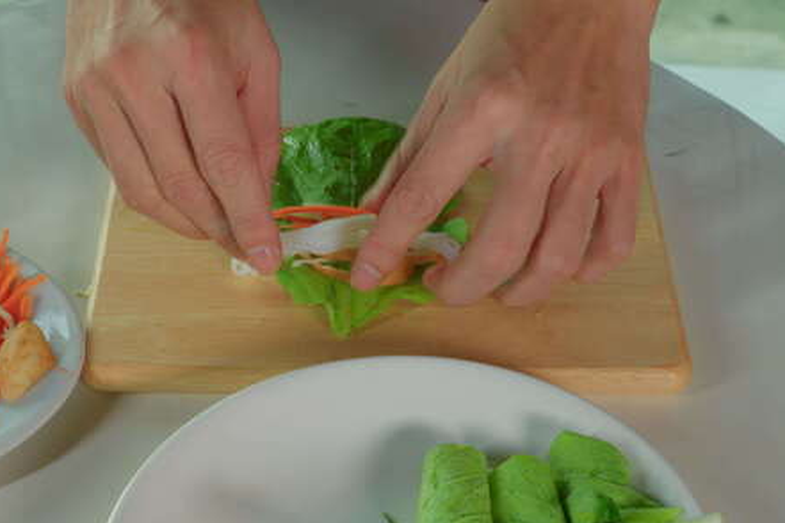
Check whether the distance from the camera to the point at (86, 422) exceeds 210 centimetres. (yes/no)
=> No
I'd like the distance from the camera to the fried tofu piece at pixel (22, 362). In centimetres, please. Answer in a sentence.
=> Relative to the camera, the fried tofu piece at pixel (22, 362) sits at a depth of 78.9 centimetres.
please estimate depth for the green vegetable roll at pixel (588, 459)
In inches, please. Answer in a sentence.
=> The green vegetable roll at pixel (588, 459) is at a depth of 29.6 inches.
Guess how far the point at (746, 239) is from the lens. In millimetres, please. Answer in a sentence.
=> Looking through the camera, the point at (746, 239) is about 941 millimetres away.
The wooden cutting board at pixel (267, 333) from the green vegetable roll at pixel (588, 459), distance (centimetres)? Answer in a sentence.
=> Measured point to point, the wooden cutting board at pixel (267, 333) and the green vegetable roll at pixel (588, 459) are 19.6 centimetres apart.
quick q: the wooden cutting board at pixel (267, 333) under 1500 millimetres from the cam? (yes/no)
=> Yes
